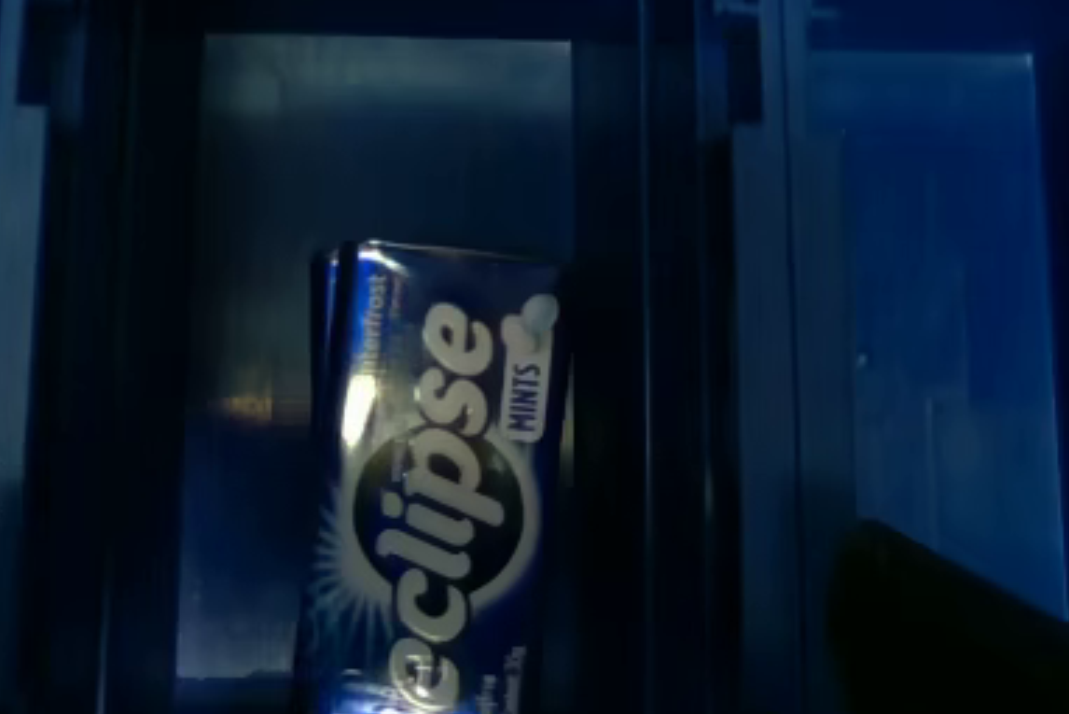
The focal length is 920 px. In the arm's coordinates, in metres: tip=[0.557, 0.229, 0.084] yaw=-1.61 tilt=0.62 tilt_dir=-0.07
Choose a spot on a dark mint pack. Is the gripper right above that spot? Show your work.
Dark mint pack: pixel (437, 483)
Going straight down, the gripper lands at: (400, 468)
Gap right in the image ≈ 0.006 m
Gap up in the image ≈ -0.002 m
Image right, in the arm's axes = (cos(yaw), sin(yaw)) = (cos(-1.61), sin(-1.61)) = (-0.039, -0.999)
Image up, in the arm's axes = (-sin(yaw), cos(yaw)) = (0.999, -0.039)
Move = gap right * image right + gap up * image up = 0.006 * (-0.039, -0.999) + (-0.002) * (0.999, -0.039) = (-0.002, -0.006) m
Goal = tip + move = (0.557, 0.229) + (-0.002, -0.006) = (0.555, 0.223) m
Length of the move = sqrt((-0.002)^2 + (-0.006)^2) = 0.006 m
Lined up (within 0.02 m)? 0.006 < 0.02, so yes
